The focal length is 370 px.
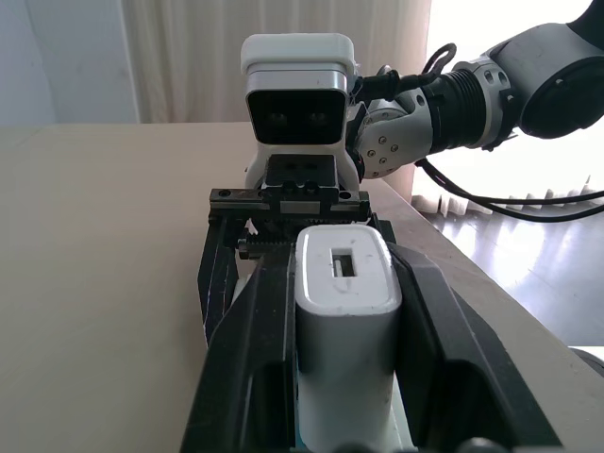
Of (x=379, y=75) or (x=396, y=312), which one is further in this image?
(x=379, y=75)

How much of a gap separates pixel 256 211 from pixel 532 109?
219 millimetres

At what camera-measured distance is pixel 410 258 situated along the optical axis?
0.086 metres

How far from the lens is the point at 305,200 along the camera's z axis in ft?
0.551

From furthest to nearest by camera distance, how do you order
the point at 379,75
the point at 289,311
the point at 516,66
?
the point at 516,66 > the point at 379,75 > the point at 289,311

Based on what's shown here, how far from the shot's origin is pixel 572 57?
24.5 cm

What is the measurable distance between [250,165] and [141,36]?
117.8 cm

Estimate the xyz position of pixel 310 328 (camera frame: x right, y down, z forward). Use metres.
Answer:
(0.002, 0.020, 0.073)

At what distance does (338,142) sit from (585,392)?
0.160m

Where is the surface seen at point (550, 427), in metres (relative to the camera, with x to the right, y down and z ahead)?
(0.036, 0.029, 0.053)

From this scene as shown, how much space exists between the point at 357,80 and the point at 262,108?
4.8 cm

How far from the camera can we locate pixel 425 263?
0.267 ft

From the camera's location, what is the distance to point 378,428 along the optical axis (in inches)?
3.40

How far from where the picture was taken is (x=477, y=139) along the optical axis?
0.269 m

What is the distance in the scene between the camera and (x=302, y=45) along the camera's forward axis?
142 mm

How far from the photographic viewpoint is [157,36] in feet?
3.705

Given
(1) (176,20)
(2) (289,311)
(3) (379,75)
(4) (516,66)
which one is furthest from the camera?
(1) (176,20)

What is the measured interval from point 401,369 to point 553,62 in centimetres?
27.0

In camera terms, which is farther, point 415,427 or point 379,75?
point 379,75

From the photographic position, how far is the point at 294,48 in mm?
142

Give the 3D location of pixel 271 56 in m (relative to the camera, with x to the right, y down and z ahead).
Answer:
(-0.011, -0.066, 0.142)

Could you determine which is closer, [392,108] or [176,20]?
[392,108]

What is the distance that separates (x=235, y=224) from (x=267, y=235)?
16mm
